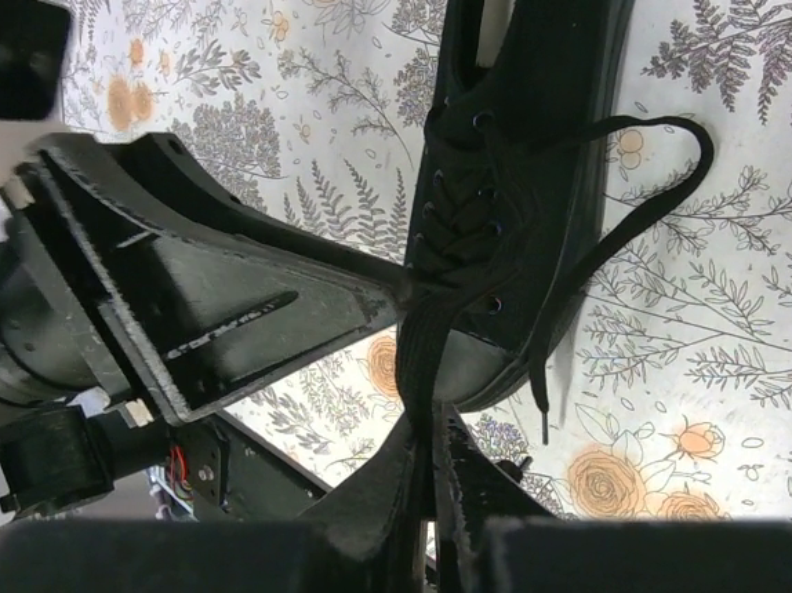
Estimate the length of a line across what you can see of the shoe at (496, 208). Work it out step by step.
Physical span ≈ 10.2 cm
Edge pixels: (416, 197), (644, 231)
Span in pixels = √((644 - 416)² + (231 - 197)²) = 231 px
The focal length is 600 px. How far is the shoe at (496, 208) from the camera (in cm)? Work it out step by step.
Distance from the camera = focal length × physical span / span in pixels = 600 × 10.2 / 231 = 26.5 cm
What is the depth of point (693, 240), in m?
0.248
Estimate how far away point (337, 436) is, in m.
0.422
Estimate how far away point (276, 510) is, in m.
0.487
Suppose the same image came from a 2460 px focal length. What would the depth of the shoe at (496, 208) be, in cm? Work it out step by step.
Distance from the camera = focal length × physical span / span in pixels = 2460 × 10.2 / 231 = 108.6 cm
